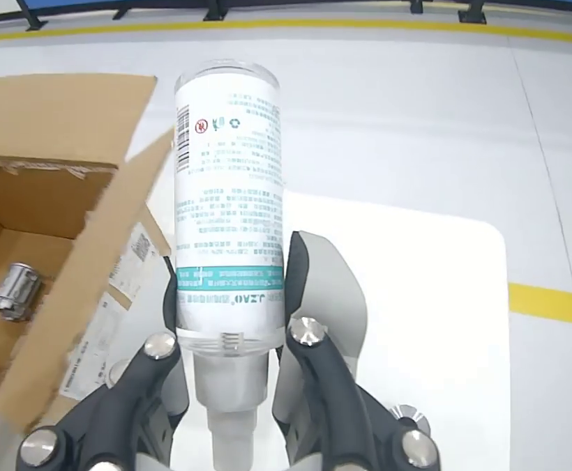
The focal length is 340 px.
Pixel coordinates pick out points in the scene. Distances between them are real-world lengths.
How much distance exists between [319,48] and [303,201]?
1.635 metres

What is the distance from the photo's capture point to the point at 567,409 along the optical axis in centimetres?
86.3

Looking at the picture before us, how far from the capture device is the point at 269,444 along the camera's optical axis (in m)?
0.326

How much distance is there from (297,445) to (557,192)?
1553mm

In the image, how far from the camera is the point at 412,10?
1.985 metres

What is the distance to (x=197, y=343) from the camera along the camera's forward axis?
0.345ft

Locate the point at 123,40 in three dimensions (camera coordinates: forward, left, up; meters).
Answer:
(1.938, 0.987, 1.181)

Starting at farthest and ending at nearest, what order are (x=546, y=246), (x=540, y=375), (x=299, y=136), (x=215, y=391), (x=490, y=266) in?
(x=299, y=136) → (x=546, y=246) → (x=540, y=375) → (x=490, y=266) → (x=215, y=391)

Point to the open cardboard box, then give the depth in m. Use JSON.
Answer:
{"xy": [38, 120], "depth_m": 0.343}

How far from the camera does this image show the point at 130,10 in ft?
6.996

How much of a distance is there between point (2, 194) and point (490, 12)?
2487mm

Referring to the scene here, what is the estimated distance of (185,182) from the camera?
112 mm

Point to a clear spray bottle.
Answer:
(228, 168)

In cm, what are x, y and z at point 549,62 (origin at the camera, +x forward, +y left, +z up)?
(170.9, -128.7, 84.2)

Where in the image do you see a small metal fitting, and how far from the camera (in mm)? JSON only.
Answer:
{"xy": [12, 290], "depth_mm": 372}

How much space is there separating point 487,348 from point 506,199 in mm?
1088

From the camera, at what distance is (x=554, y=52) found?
1750 mm

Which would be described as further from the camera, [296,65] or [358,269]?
[296,65]

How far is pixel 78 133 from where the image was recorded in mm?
332

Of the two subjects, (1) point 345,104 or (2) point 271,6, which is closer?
(1) point 345,104
